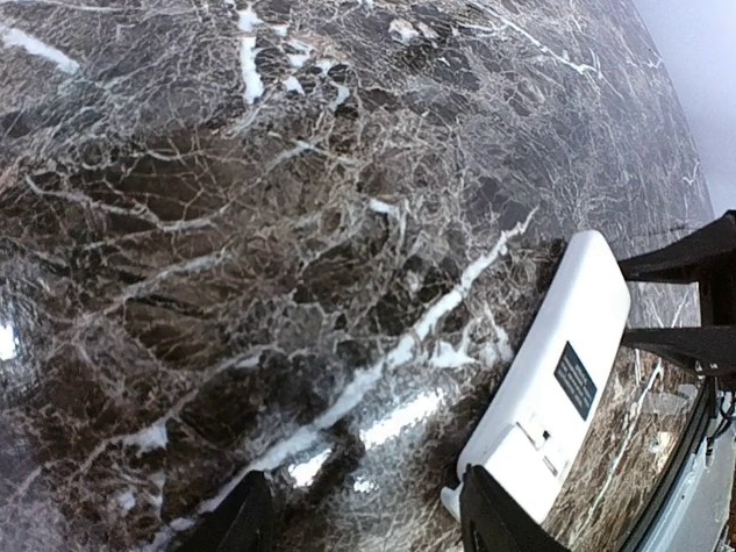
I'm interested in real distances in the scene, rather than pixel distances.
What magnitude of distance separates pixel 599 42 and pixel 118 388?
41.2 cm

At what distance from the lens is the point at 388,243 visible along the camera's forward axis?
0.413 ft

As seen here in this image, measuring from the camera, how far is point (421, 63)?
14.6cm

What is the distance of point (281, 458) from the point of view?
0.326ft

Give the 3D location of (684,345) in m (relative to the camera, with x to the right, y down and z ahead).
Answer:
(0.157, 0.034, 0.153)

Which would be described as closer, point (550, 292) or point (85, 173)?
point (85, 173)

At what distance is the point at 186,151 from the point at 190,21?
4.7 cm

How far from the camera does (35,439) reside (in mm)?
67

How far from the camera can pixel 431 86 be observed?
0.483 feet

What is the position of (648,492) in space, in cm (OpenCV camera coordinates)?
(22.4, 17.1, 23.1)

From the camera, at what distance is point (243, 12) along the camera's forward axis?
0.109 metres

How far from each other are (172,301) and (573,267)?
152 millimetres

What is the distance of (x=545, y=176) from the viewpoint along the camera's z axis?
7.11 inches

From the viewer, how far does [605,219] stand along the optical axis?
0.697ft

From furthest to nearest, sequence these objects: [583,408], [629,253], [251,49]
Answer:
[629,253] → [583,408] → [251,49]

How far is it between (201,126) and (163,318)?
0.175 ft

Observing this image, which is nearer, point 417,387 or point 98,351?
point 98,351

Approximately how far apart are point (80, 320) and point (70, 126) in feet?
0.168

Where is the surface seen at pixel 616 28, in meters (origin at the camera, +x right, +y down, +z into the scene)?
(0.285, -0.280, 0.332)

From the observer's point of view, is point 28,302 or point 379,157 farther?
point 379,157

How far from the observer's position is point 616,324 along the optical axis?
0.554 ft

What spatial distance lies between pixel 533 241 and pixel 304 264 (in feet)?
0.354

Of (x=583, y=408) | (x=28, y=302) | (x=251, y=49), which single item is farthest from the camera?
(x=583, y=408)
